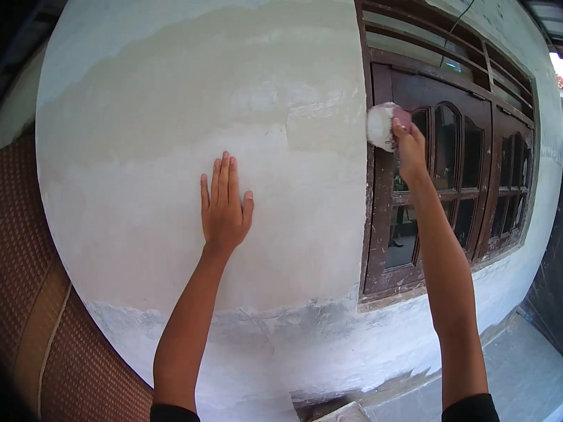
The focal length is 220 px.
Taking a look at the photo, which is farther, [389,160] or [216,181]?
[389,160]

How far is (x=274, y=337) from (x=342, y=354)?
271 mm

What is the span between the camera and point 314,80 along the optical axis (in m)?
0.34

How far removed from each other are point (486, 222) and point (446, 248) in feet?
1.93

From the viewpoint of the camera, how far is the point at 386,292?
1.839ft

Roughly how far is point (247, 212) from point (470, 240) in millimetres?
760

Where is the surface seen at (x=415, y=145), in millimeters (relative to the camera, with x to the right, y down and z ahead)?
(236, -120, 319)

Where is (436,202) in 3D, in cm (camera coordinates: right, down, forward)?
(25.6, -1.6, 29.1)

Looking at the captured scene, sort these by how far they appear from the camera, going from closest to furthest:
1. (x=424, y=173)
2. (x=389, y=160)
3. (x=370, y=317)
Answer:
(x=424, y=173)
(x=389, y=160)
(x=370, y=317)

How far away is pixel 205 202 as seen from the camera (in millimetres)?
388

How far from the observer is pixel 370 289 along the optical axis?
54.6cm

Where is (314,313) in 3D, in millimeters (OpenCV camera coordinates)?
(82, 266, 511)

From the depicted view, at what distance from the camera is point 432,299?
25.6cm

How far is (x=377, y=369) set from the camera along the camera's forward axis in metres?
0.68

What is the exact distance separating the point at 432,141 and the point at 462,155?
0.14 m

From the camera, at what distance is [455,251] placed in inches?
9.35

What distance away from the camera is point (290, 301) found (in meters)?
0.49

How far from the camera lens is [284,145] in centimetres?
38.0

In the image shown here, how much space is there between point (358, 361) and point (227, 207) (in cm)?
73.2

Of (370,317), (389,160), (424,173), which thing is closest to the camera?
(424,173)

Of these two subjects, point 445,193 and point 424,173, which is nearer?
point 424,173

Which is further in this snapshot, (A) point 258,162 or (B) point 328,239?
(B) point 328,239

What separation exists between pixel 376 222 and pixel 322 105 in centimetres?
29.7
